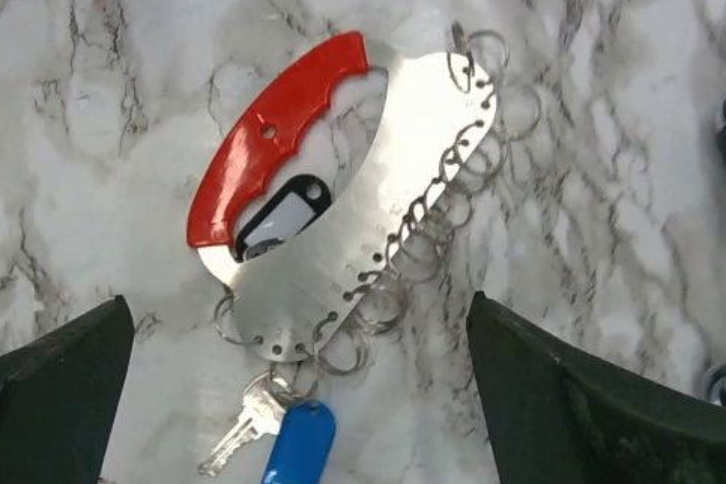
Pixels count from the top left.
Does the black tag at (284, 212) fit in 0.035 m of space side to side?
yes
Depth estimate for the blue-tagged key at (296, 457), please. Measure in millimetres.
238
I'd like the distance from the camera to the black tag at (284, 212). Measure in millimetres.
251
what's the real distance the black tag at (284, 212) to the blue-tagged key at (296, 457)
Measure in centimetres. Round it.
10
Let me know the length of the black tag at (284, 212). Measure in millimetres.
49
